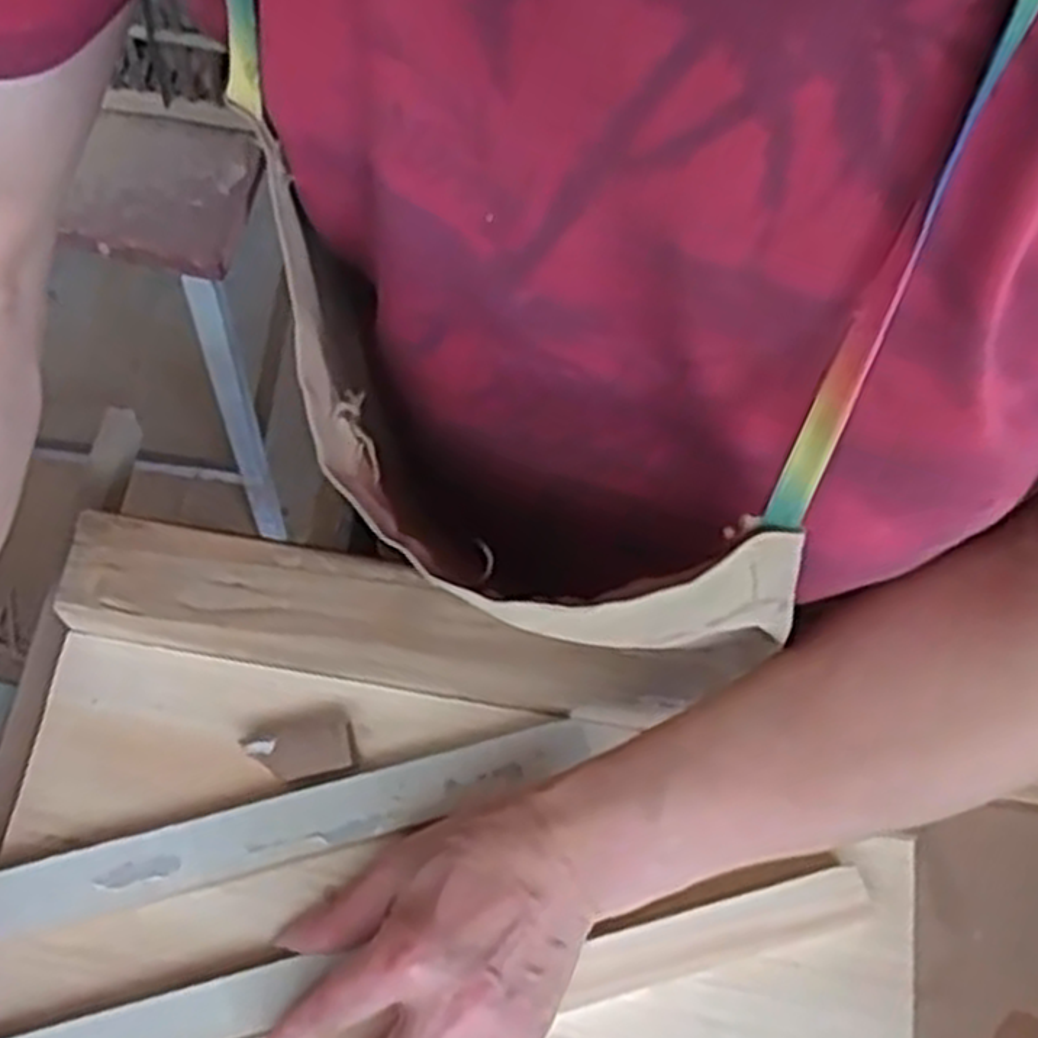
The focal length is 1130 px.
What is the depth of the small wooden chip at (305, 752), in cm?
54.1
